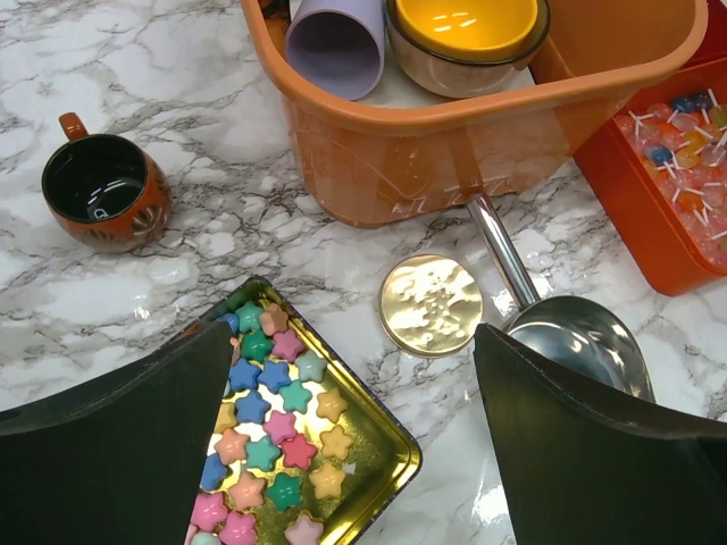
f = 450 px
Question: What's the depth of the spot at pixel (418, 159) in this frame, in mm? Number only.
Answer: 266

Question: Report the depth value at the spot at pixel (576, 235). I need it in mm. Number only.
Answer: 399

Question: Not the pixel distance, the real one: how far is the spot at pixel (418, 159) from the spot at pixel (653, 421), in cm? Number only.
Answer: 21.9

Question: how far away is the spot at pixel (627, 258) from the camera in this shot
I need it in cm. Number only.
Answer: 39.6

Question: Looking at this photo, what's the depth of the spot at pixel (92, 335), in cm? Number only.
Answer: 33.3

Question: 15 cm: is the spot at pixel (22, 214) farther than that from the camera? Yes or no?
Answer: Yes.

